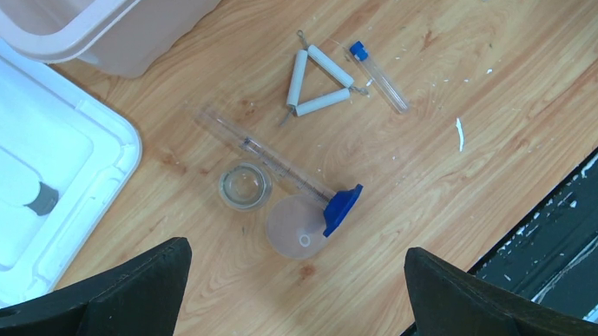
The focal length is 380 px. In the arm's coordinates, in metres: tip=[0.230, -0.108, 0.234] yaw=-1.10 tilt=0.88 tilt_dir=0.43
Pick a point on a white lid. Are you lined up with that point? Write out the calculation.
White lid: pixel (21, 133)
Going straight down, the gripper lands at: (288, 222)
Offset right in the image ≈ -0.255 m
Offset up in the image ≈ 0.081 m
Image right, in the arm's axes = (cos(yaw), sin(yaw)) = (cos(-1.10), sin(-1.10)) = (0.454, -0.891)
Image up, in the arm's axes = (-sin(yaw), cos(yaw)) = (0.891, 0.454)
Move = offset right · image right + offset up · image up = -0.255 · (0.454, -0.891) + 0.081 · (0.891, 0.454) = (-0.044, 0.264) m
New position = tip + move = (0.230, -0.108) + (-0.044, 0.264) = (0.186, 0.156) m
Distance to move = √((-0.044)² + 0.264²) = 0.268 m
Lined up (within 0.02 m)? 0.268 ≥ 0.02, so no
